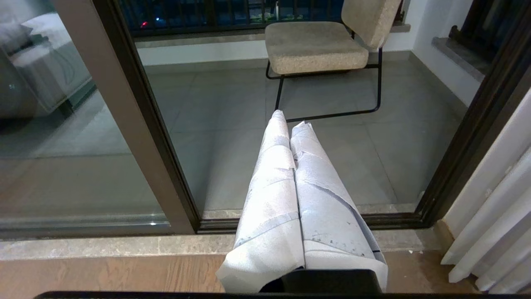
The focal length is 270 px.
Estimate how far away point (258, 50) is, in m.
2.221
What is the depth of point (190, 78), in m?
2.123
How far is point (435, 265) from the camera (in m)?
0.972
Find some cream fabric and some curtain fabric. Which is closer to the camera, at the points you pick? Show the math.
Cream fabric: at (310, 47), depth ≈ 152.1 cm
Curtain fabric: at (489, 251), depth ≈ 79.9 cm
Depths: 79.9 < 152.1
Closer to the camera: curtain fabric
